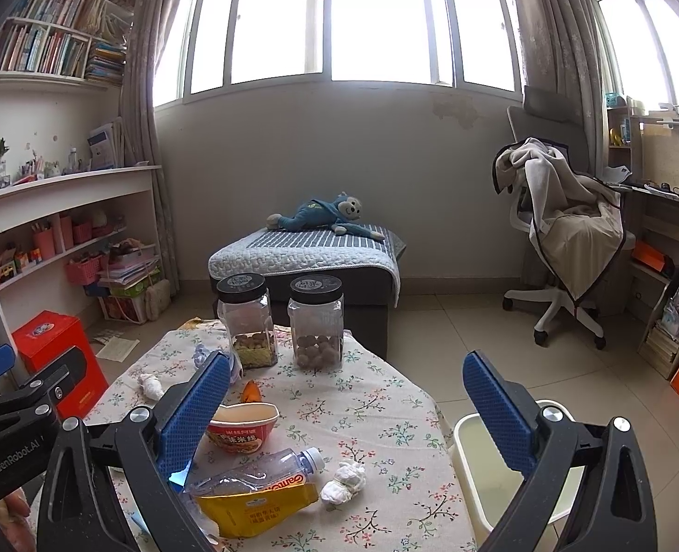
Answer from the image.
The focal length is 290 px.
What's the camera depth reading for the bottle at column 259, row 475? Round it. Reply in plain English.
Its depth is about 0.26m.
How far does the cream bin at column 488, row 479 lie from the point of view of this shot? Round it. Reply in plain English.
Maybe 0.40m.
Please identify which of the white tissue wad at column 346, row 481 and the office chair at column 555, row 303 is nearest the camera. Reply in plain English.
the white tissue wad
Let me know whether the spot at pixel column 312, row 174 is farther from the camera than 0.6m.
Yes.
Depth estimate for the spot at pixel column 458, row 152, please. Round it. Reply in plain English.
Estimated at 1.20m.
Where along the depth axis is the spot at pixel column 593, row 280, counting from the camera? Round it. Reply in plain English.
The depth is 0.69m.
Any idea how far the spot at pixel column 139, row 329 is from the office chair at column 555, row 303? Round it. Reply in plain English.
About 1.91m.
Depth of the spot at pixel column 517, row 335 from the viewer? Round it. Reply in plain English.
Approximately 1.01m.
